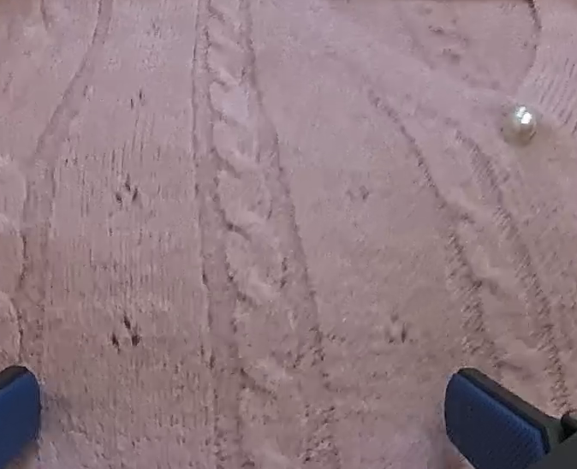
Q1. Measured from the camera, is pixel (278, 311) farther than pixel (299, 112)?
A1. no

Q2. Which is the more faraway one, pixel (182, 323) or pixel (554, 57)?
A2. pixel (554, 57)

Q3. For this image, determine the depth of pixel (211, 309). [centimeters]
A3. 16.6

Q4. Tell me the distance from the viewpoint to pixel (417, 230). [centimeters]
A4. 19.2

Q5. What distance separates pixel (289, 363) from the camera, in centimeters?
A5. 15.6

